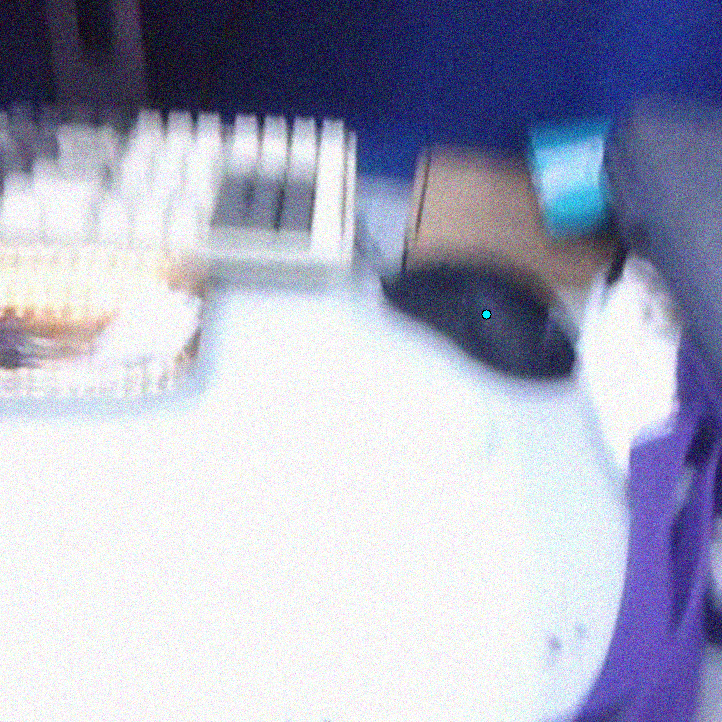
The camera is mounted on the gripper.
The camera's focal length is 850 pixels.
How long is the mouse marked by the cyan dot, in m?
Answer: approximately 0.101 m
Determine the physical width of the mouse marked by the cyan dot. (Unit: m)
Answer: approximately 0.053 m
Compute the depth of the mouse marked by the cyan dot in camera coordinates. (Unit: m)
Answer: approximately 0.439 m
